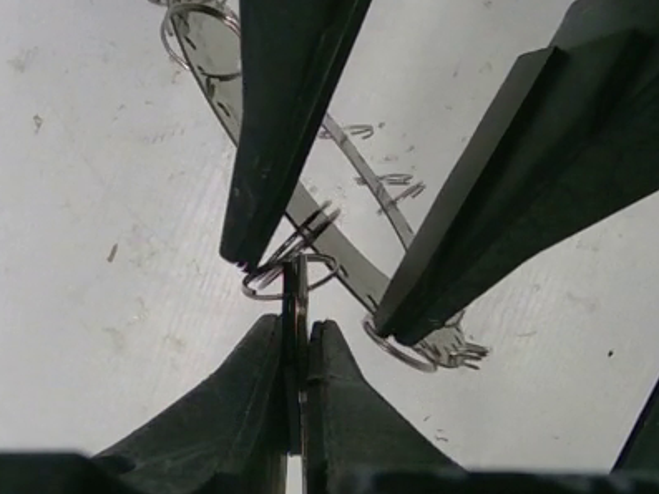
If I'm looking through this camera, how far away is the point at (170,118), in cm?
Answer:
about 44.0 cm
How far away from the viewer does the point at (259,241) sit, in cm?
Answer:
about 13.5 cm
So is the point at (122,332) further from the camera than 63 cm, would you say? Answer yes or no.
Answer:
no
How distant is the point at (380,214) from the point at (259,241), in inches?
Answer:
about 12.2 in
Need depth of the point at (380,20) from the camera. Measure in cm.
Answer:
about 42.8 cm
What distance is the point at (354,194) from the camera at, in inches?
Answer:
about 17.4 in
